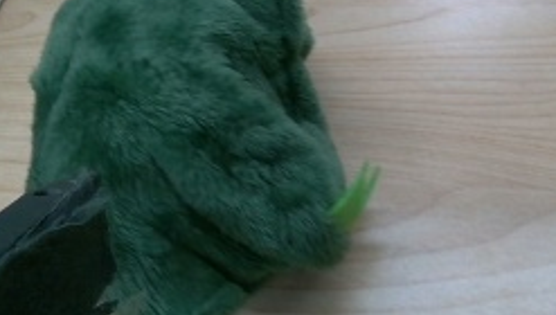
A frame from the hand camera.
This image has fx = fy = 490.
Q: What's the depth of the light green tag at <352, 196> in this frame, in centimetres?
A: 14.3 cm
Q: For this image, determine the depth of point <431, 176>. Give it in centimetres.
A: 19.6 cm
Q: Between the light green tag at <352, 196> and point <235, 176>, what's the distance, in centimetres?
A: 3.5 cm
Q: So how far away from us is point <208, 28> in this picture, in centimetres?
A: 14.5 cm
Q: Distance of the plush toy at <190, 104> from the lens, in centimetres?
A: 13.7 cm
